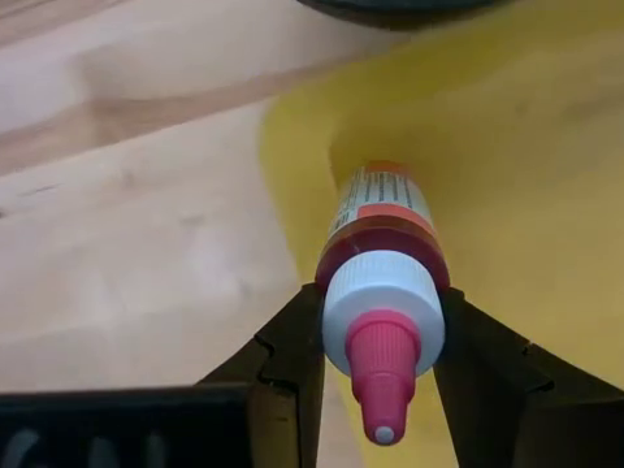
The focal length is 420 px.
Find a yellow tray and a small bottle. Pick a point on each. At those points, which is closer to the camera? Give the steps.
Yellow tray: at (566, 112), depth ≈ 19.2 cm
Small bottle: at (381, 271), depth ≈ 9.1 cm
Depths: 9.1 < 19.2
Closer to the camera: small bottle
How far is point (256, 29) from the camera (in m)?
0.190
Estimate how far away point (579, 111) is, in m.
0.191
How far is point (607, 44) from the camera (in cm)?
18.4
